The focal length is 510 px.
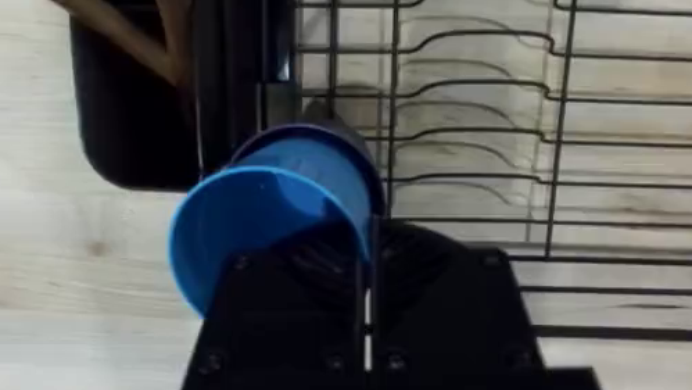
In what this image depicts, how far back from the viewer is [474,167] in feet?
1.150

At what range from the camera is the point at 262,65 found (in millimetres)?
298

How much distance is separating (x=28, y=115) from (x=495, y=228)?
1.093 ft

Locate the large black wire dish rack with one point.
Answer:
[562, 124]

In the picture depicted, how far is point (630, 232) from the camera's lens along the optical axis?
0.359 metres

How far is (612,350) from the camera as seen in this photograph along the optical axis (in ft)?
1.260

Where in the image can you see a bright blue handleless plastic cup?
[273,225]

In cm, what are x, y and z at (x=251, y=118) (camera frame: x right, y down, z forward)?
(-5.3, -4.3, 28.6)

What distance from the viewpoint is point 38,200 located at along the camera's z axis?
0.365 meters

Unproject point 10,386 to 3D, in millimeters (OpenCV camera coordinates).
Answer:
(-260, 149, 403)

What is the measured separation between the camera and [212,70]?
22.7 centimetres

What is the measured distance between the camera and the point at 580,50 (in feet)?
1.081

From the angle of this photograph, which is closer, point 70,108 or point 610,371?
point 70,108

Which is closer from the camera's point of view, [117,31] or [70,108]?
[117,31]

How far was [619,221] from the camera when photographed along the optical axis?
1.172ft

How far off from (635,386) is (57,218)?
452 mm

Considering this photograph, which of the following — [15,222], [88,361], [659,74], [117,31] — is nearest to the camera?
[117,31]

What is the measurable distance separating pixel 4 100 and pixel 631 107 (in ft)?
1.393

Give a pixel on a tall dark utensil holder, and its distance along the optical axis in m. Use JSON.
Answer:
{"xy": [139, 74], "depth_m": 0.251}

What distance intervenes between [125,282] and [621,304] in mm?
368
